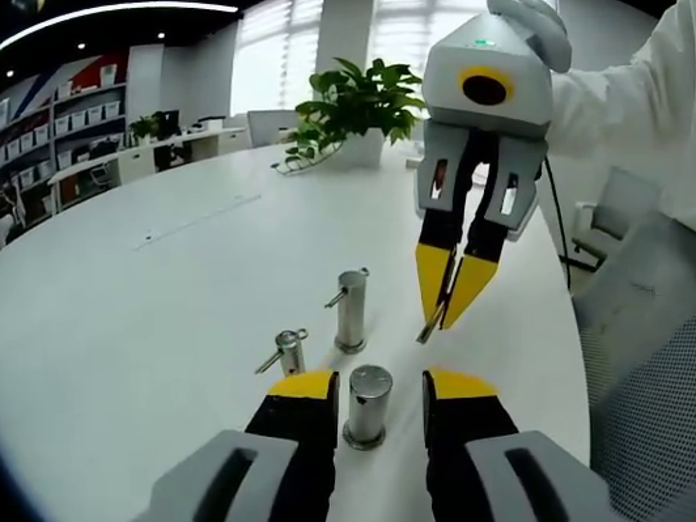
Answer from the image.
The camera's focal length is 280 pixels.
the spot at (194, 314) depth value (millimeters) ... 238
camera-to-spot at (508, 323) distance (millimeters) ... 240
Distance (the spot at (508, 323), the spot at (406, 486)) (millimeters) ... 190
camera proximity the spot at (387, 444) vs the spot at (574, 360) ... spot at (387, 444)
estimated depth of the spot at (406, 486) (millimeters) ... 119
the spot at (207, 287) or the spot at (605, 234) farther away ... spot at (605, 234)
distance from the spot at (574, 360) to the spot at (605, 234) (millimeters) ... 1832
